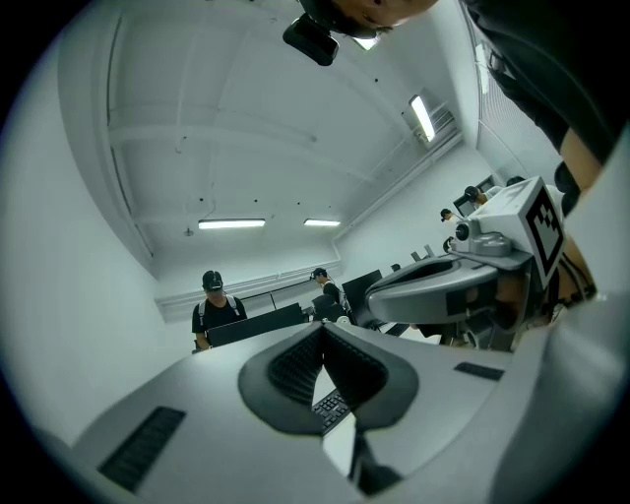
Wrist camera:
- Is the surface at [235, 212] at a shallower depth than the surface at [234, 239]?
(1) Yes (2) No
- (1)
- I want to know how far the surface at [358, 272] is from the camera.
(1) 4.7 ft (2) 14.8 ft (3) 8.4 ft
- (2)
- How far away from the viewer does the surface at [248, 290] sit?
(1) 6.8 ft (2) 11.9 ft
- (2)
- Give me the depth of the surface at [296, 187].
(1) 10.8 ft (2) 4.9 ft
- (1)
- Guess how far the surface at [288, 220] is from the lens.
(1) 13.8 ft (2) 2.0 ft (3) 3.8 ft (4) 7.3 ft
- (1)
